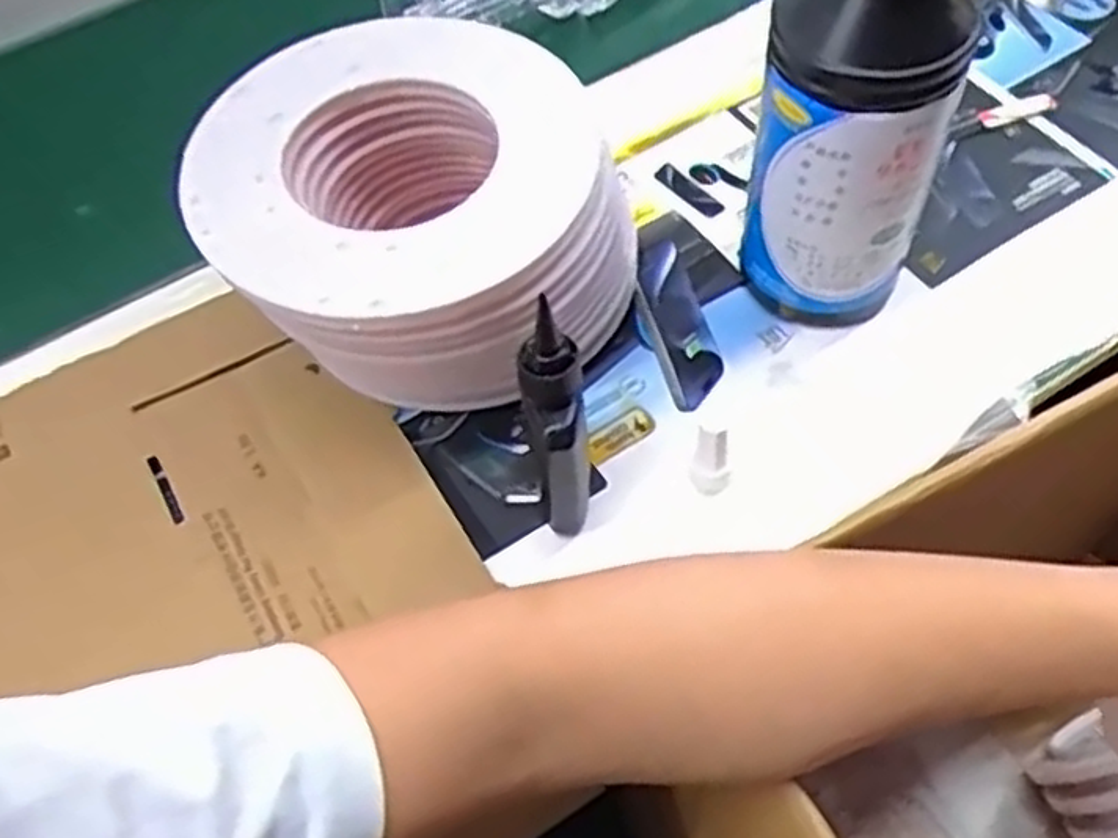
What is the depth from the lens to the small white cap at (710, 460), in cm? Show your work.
Opposite edges: (708, 425), (708, 495)
True span across the line of sight ≈ 3.4 cm
Span in the image = 495 - 425 = 70 px
Focal length ≈ 1000 px
Distance = focal length * true span / span in the image = 1000 * 3.4 / 70 = 48.6 cm
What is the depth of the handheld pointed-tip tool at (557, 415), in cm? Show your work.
Opposite edges: (540, 294), (572, 536)
True span across the line of sight ≈ 10.7 cm
Span in the image = sqrt((572 - 540)^2 + (536 - 294)^2) = 244 px
Distance = focal length * true span / span in the image = 1000 * 10.7 / 244 = 43.9 cm
